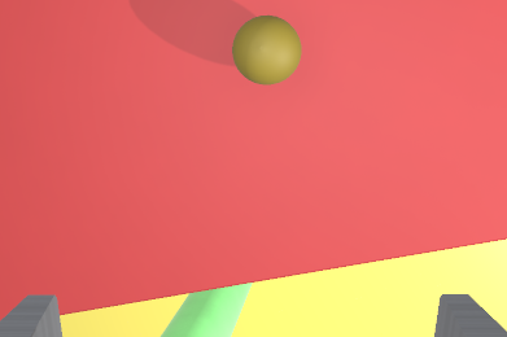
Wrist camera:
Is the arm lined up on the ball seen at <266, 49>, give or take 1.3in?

Yes.

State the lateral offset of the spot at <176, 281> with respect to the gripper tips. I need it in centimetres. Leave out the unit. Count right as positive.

-6.8

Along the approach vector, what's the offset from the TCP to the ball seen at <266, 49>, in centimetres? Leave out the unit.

29.2

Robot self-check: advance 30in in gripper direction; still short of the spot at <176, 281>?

No.

